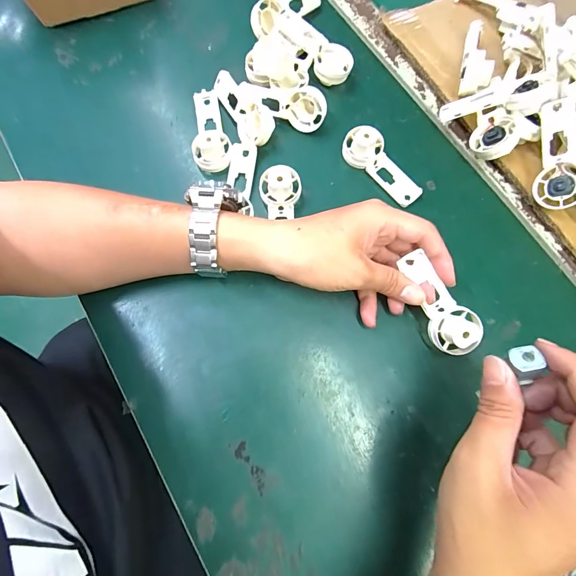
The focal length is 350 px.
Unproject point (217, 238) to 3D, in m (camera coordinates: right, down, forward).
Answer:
(-0.054, -0.038, 0.266)

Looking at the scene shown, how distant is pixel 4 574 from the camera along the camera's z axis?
166 millimetres

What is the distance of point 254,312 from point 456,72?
13.19 inches

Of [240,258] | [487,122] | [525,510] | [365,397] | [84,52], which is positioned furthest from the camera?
[84,52]

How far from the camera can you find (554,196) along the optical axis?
12.46 inches

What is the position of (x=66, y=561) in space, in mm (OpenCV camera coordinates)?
(-136, 168, 215)

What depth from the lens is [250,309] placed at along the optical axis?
31.9 cm

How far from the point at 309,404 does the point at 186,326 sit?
5.09 inches

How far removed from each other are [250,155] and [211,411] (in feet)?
0.815

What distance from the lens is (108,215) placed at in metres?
0.272

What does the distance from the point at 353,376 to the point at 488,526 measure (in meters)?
0.144

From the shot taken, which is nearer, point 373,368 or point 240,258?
point 240,258

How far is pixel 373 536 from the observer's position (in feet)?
0.894

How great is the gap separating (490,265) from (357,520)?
25.4 cm

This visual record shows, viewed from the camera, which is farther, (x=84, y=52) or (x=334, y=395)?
(x=84, y=52)

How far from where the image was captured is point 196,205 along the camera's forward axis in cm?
27.2

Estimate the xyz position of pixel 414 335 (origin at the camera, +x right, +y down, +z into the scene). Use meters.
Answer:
(0.115, 0.043, 0.318)

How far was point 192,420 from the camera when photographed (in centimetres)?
29.6

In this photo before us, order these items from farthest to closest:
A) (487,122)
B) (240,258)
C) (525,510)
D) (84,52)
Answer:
(84,52) > (487,122) > (240,258) > (525,510)

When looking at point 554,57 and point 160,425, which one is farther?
point 554,57

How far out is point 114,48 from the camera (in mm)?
403

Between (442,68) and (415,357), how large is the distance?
30.8 cm

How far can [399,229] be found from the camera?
10.51 inches
